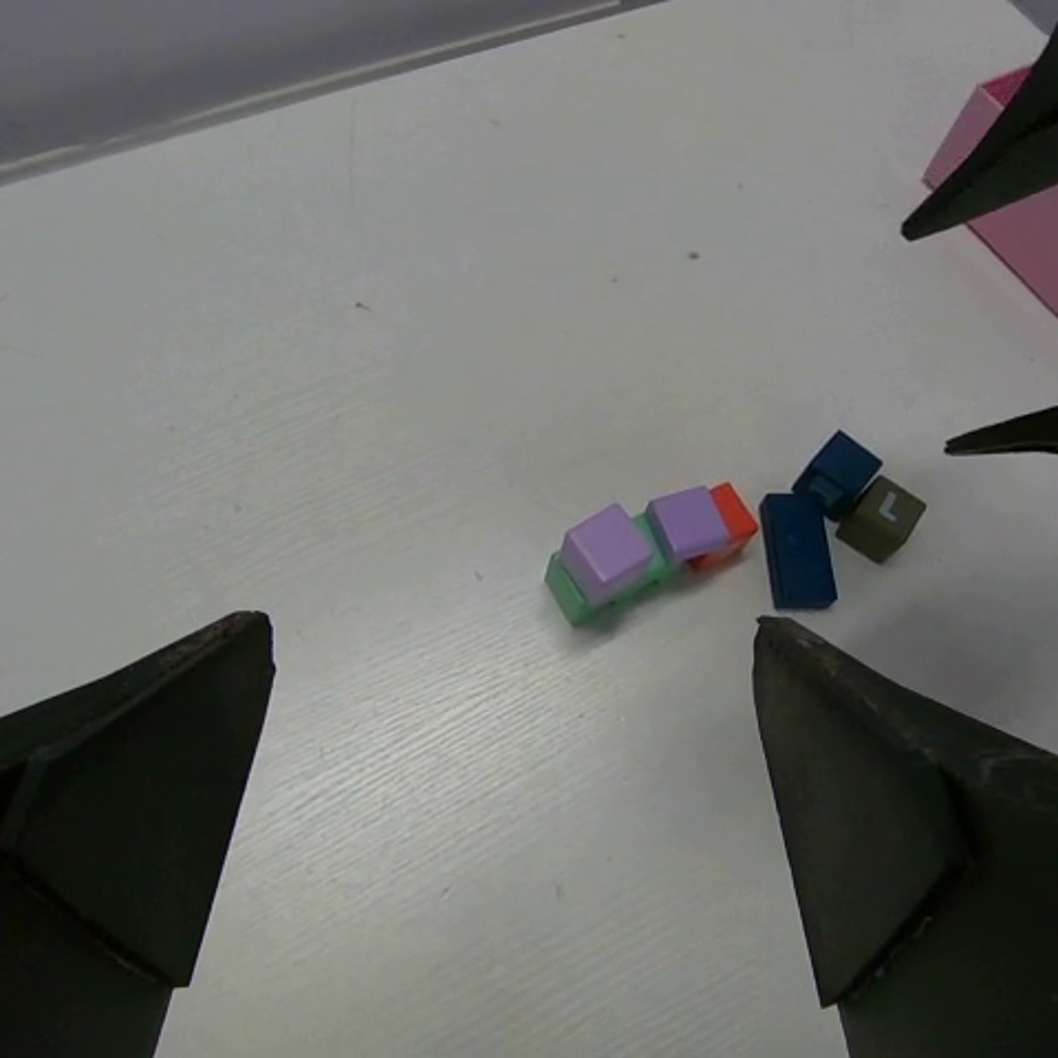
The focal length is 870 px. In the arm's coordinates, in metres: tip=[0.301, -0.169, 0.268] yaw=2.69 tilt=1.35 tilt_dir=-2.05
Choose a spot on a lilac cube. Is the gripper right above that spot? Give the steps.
Lilac cube: pixel (607, 552)
Going straight down, the gripper lands at: (453, 839)
Error right in the picture ≈ 0.060 m
Error up in the picture ≈ 0.113 m
Picture right, in the arm's axes = (cos(yaw), sin(yaw)) = (cos(2.69), sin(2.69)) = (-0.900, 0.436)
Picture up, in the arm's axes = (-sin(yaw), cos(yaw)) = (-0.436, -0.900)
Move = error right * picture right + error up * picture up = 0.060 * (-0.900, 0.436) + 0.113 * (-0.436, -0.900) = (-0.103, -0.076) m
Goal = tip + move = (0.301, -0.169) + (-0.103, -0.076) = (0.198, -0.245) m
Distance to move = sqrt((-0.103)^2 + (-0.076)^2) = 0.128 m
Lined up (within 0.02 m)? 0.128 >= 0.02, so no
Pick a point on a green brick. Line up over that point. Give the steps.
Green brick: pixel (563, 585)
Going straight down, the gripper lands at: (453, 839)
Error right in the picture ≈ 0.045 m
Error up in the picture ≈ 0.113 m
Picture right, in the arm's axes = (cos(yaw), sin(yaw)) = (cos(2.69), sin(2.69)) = (-0.900, 0.436)
Picture up, in the arm's axes = (-sin(yaw), cos(yaw)) = (-0.436, -0.900)
Move = error right * picture right + error up * picture up = 0.045 * (-0.900, 0.436) + 0.113 * (-0.436, -0.900) = (-0.090, -0.082) m
Goal = tip + move = (0.301, -0.169) + (-0.090, -0.082) = (0.211, -0.251) m
Distance to move = sqrt((-0.090)^2 + (-0.082)^2) = 0.122 m
Lined up before moving (within 0.02 m)? 0.122 >= 0.02, so no
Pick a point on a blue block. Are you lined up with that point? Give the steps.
Blue block: pixel (843, 472)
Going straight down, the gripper lands at: (453, 839)
Error right in the picture ≈ 0.190 m
Error up in the picture ≈ 0.179 m
Picture right, in the arm's axes = (cos(yaw), sin(yaw)) = (cos(2.69), sin(2.69)) = (-0.900, 0.436)
Picture up, in the arm's axes = (-sin(yaw), cos(yaw)) = (-0.436, -0.900)
Move = error right * picture right + error up * picture up = 0.190 * (-0.900, 0.436) + 0.179 * (-0.436, -0.900) = (-0.249, -0.078) m
Goal = tip + move = (0.301, -0.169) + (-0.249, -0.078) = (0.052, -0.247) m
Distance to move = sqrt((-0.249)^2 + (-0.078)^2) = 0.261 m
Lined up (within 0.02 m)? 0.261 >= 0.02, so no
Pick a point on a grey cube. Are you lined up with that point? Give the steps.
Grey cube: pixel (887, 516)
Going straight down, the gripper lands at: (453, 839)
Error right in the picture ≈ 0.210 m
Error up in the picture ≈ 0.155 m
Picture right, in the arm's axes = (cos(yaw), sin(yaw)) = (cos(2.69), sin(2.69)) = (-0.900, 0.436)
Picture up, in the arm's axes = (-sin(yaw), cos(yaw)) = (-0.436, -0.900)
Move = error right * picture right + error up * picture up = 0.210 * (-0.900, 0.436) + 0.155 * (-0.436, -0.900) = (-0.257, -0.048) m
Goal = tip + move = (0.301, -0.169) + (-0.257, -0.048) = (0.044, -0.217) m
Distance to move = sqrt((-0.257)^2 + (-0.048)^2) = 0.261 m
Lined up (within 0.02 m)? 0.261 >= 0.02, so no
